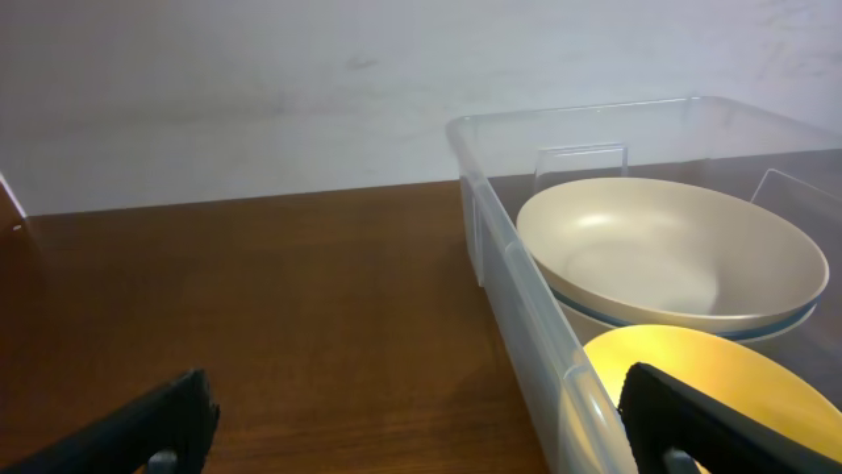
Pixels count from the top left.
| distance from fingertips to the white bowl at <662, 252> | 0.361 meters. |
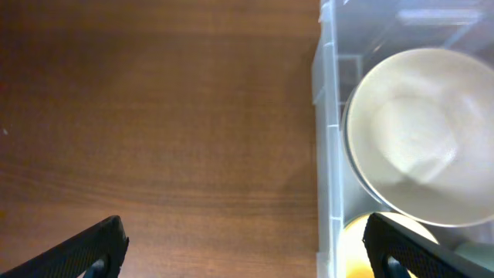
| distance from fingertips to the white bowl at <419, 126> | 0.337 meters. |
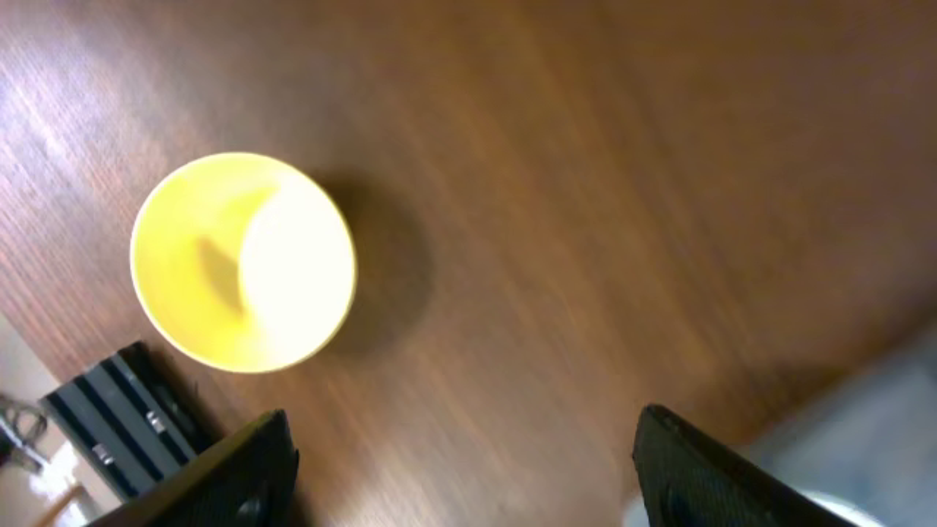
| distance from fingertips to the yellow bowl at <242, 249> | 0.253 meters. |
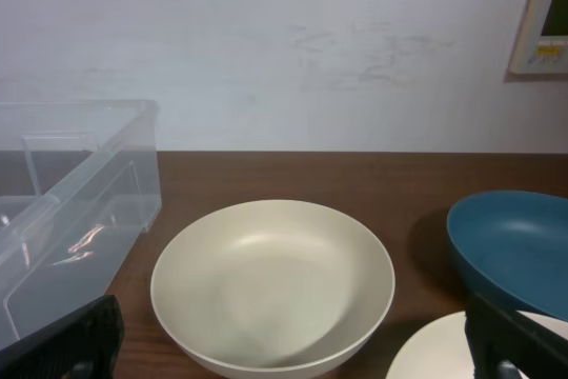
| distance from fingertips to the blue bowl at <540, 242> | 0.410 meters. |
